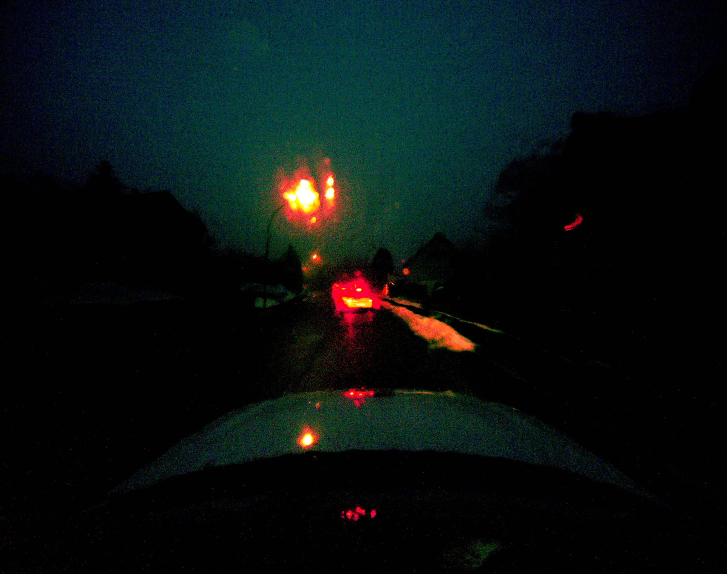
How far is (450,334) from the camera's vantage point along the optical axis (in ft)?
23.3

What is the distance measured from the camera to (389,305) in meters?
19.4

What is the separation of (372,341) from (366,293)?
29.4 ft

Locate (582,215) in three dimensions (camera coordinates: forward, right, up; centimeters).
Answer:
(1196, 941, 302)

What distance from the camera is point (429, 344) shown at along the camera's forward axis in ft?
23.4

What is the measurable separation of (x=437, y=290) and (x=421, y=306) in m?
3.36

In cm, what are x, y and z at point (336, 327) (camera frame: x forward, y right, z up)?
(1012, -121, -156)

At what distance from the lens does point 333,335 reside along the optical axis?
28.1ft

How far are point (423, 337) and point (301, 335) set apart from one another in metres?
3.78

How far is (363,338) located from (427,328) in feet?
6.79

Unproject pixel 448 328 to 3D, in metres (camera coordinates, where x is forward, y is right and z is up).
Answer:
(7.43, 2.17, -1.18)

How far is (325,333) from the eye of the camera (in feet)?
29.4

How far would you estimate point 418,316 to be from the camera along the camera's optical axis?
11.4 meters

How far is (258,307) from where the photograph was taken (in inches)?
706

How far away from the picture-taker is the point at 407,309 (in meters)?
14.0

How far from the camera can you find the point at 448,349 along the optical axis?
21.7ft

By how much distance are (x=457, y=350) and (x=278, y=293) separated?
83.0 feet
